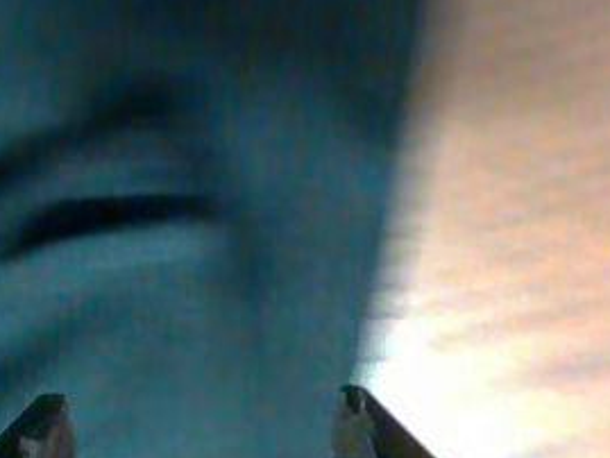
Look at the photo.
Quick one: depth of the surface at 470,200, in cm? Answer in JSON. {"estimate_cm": 14.9}
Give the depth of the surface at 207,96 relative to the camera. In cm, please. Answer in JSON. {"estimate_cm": 13.3}
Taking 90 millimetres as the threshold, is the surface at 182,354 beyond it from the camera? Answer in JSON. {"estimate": true}
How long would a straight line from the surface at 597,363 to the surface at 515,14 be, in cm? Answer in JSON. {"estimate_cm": 7.8}
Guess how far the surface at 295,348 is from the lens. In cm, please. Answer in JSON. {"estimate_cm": 15.8}
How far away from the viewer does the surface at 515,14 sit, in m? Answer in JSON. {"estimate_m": 0.135}
